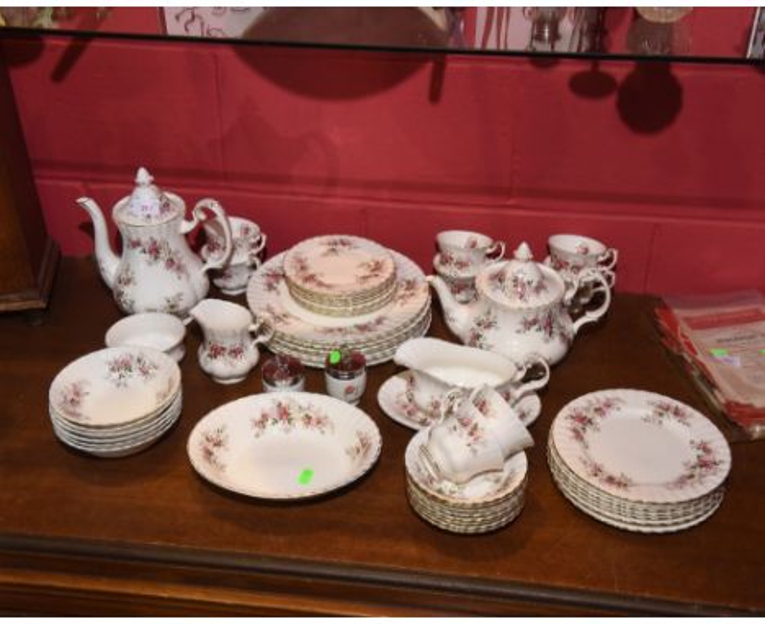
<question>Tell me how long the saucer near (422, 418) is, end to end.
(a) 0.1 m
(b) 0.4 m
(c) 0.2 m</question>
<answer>c</answer>
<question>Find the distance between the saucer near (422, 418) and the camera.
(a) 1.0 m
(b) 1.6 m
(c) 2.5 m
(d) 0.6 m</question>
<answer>b</answer>
